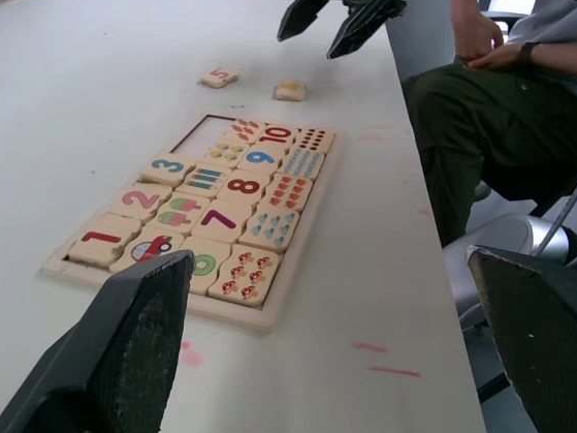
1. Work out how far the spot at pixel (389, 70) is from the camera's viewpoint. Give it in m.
0.456 m
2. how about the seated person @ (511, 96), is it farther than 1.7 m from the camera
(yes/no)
No
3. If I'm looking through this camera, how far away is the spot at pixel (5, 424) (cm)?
5.4 cm
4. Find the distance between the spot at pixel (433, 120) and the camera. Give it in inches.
34.1 in
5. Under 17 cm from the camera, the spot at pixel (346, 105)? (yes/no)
No
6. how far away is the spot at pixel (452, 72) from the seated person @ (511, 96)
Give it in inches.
5.3 in
